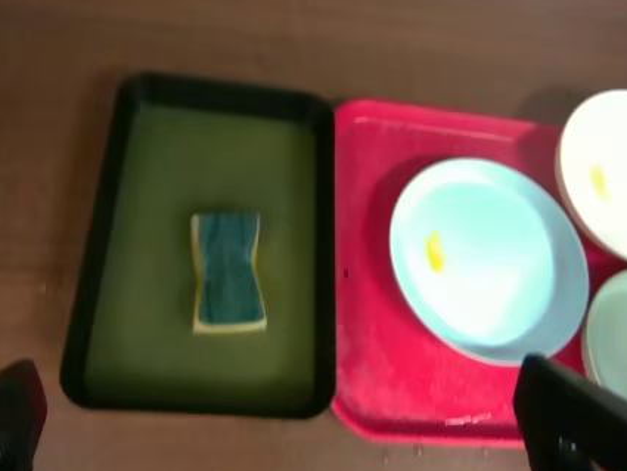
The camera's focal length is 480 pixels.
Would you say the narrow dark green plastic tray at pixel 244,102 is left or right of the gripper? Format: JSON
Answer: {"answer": "left"}
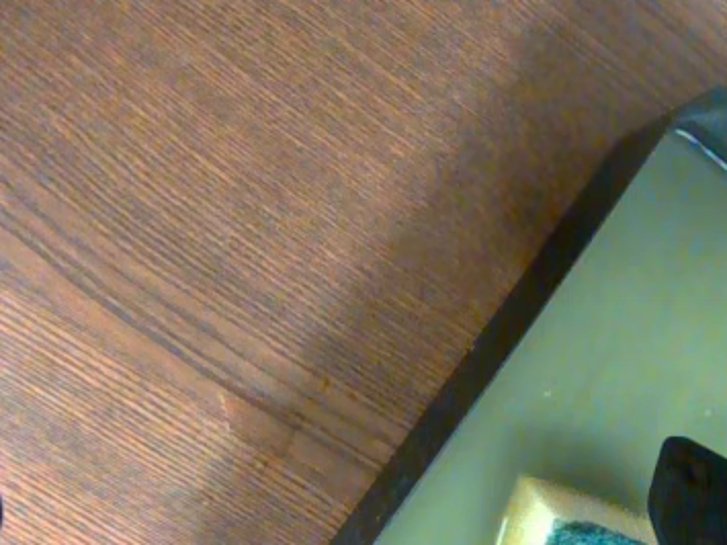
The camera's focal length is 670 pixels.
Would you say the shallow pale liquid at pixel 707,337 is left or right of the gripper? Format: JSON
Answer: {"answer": "right"}
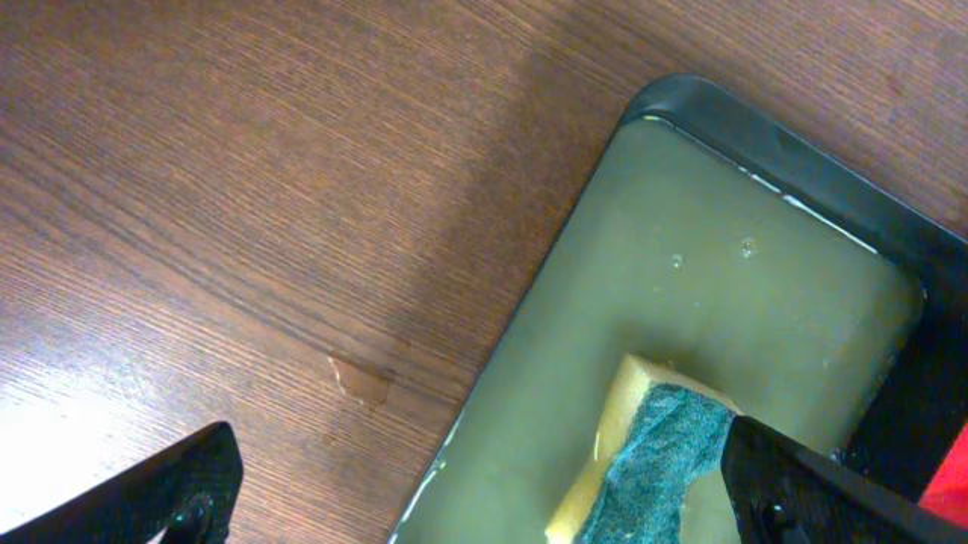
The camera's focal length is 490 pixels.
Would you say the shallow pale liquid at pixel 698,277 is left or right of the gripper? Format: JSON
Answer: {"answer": "right"}
